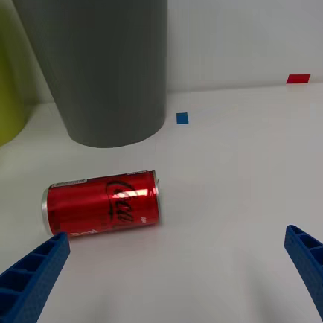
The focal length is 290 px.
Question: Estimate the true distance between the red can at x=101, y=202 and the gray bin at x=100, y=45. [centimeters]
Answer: 18.0 cm

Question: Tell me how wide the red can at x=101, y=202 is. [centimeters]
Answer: 5.1 cm

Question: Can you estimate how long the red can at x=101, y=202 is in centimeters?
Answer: 10.3 cm

